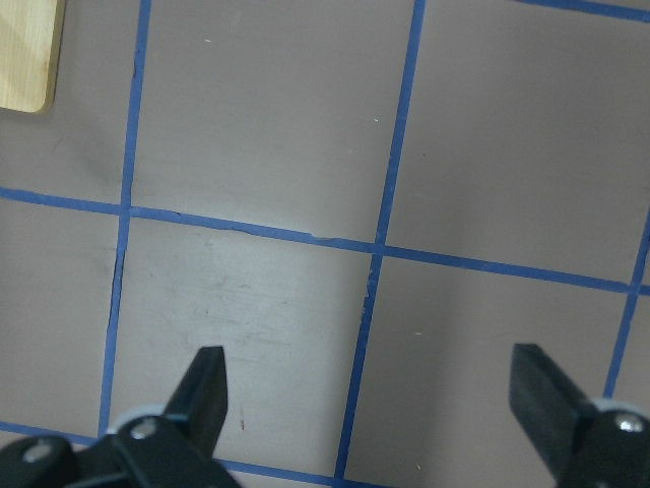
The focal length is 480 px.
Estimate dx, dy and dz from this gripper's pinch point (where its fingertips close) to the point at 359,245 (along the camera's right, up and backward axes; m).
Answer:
(0.012, 0.036, -0.281)

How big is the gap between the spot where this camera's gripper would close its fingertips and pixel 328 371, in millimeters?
310

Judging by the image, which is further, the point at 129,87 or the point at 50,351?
the point at 50,351

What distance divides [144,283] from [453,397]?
31.4 cm

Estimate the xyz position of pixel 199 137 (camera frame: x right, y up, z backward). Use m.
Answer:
(-0.122, 0.095, -0.432)

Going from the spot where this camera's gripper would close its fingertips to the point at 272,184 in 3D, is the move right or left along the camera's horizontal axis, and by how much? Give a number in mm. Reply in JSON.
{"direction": "left", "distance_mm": 67}

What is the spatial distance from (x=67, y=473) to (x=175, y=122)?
38.3 cm

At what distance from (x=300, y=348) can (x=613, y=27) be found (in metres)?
0.40

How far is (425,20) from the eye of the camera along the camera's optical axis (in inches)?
16.29

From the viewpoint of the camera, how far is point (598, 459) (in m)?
0.08

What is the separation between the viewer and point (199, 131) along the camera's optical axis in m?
0.43

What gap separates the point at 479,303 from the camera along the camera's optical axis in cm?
44.4

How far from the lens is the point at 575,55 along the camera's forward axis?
0.41 m

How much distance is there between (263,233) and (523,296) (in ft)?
0.81

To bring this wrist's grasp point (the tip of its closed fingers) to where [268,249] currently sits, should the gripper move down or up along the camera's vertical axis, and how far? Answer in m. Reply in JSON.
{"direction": "up", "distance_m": 0.032}

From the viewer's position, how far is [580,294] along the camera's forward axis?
44.0 cm

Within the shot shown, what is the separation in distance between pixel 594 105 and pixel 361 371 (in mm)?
321

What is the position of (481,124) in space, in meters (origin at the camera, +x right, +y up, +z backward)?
(0.132, 0.105, -0.423)

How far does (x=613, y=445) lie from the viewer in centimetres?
9.2

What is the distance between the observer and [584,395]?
113mm

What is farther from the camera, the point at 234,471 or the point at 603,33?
the point at 234,471

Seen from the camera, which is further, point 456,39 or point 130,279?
point 130,279

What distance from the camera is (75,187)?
44.1cm

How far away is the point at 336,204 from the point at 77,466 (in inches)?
13.96

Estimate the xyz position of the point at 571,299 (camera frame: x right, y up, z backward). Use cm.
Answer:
(22.1, -5.3, -44.0)
